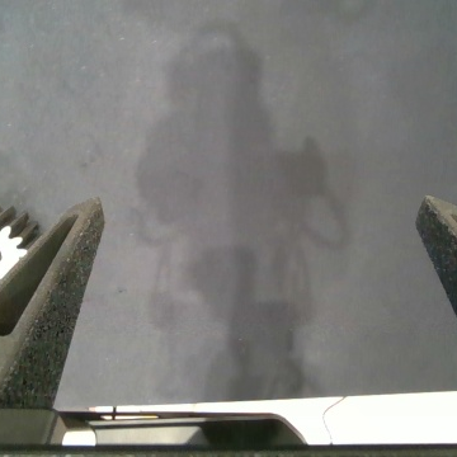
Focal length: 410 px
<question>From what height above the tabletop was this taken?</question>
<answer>about 28.7 cm</answer>
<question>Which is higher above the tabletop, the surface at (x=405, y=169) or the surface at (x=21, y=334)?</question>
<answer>the surface at (x=21, y=334)</answer>
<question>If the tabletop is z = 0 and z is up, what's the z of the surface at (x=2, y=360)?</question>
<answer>about 22.8 cm</answer>
